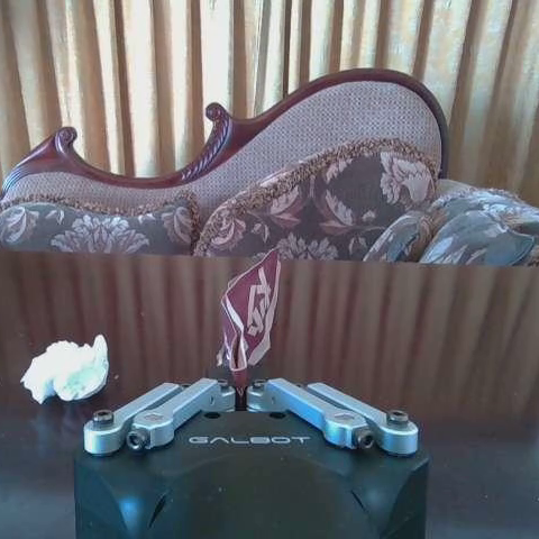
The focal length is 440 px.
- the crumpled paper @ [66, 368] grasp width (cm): 4.7
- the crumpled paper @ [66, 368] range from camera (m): 0.243
